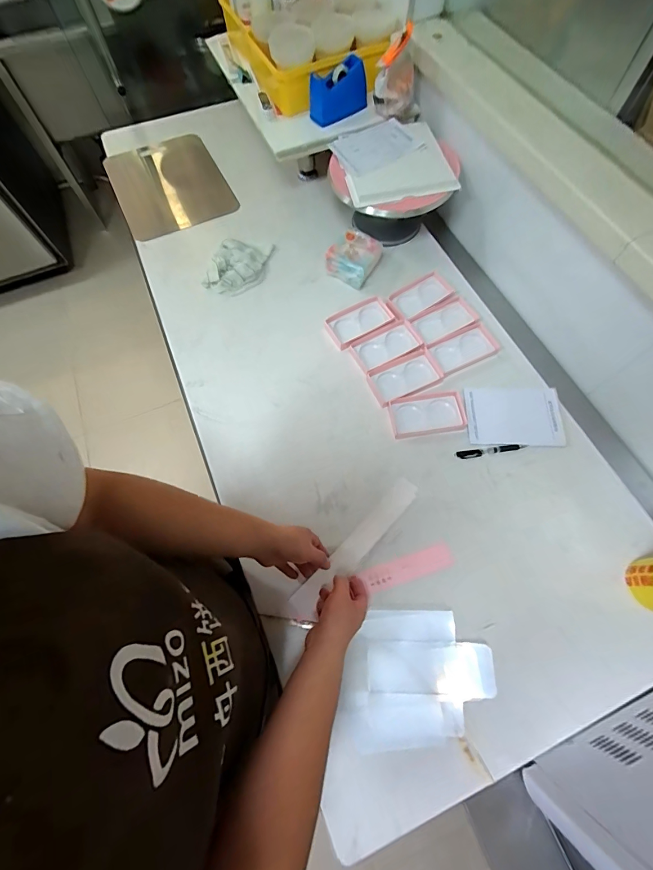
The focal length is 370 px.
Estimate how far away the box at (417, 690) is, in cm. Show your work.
Opposite edges: (342, 681), (495, 681)
True span ≈ 23.9 cm
Span in pixels = 495 - 342 = 153 px
Depth = focal length * true span / span in pixels = 370 * 23.9 / 153 = 57.8 cm
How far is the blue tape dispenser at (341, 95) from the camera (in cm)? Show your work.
Opposite edges: (354, 53), (322, 127)
True span ≈ 19.3 cm
Span in pixels = sqrt((354 - 322)^2 + (127 - 53)^2) = 81 px
Depth = focal length * true span / span in pixels = 370 * 19.3 / 81 = 88.2 cm
